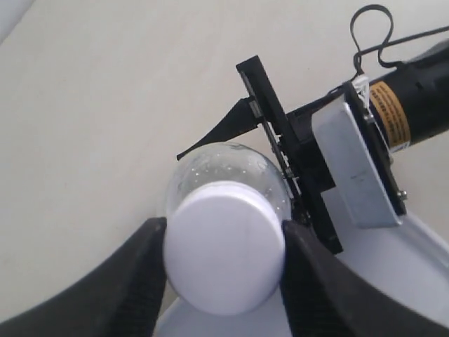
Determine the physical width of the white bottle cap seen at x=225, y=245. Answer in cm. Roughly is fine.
About 4 centimeters.
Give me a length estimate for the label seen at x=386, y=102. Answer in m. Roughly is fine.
About 0.05 meters.
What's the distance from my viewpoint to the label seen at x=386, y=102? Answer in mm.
About 235 millimeters.
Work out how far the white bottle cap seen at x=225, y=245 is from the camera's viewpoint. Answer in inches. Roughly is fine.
About 4 inches.
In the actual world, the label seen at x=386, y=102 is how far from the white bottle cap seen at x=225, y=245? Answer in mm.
About 184 millimeters.
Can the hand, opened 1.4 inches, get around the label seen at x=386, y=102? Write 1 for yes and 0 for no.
1
